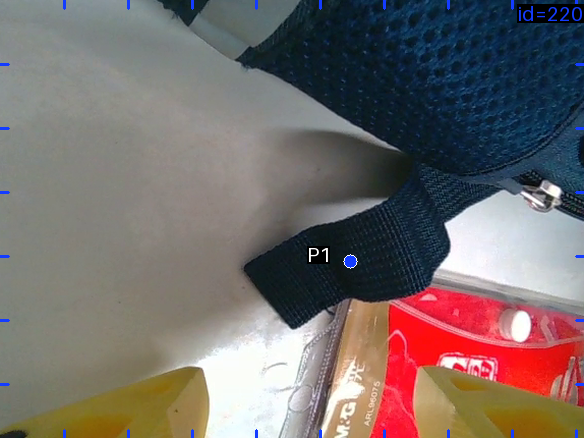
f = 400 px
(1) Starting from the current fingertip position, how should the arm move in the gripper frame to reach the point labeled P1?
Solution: 11 mm to the right / 19 mm up / 26 mm forward
